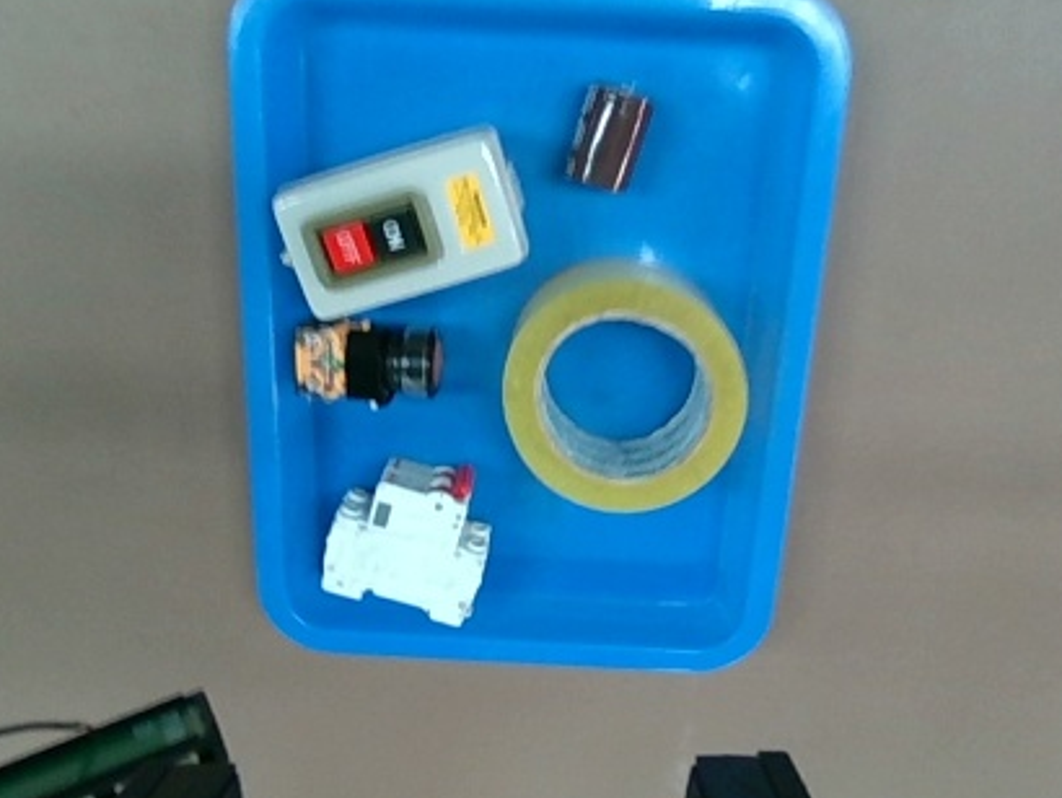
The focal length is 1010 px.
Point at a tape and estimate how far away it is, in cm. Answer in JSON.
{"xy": [615, 475], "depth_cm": 47.8}
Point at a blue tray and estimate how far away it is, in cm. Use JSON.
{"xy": [361, 60], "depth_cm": 45.1}
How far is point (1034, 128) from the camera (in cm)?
45.6
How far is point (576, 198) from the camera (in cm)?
47.2
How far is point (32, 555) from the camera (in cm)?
54.6
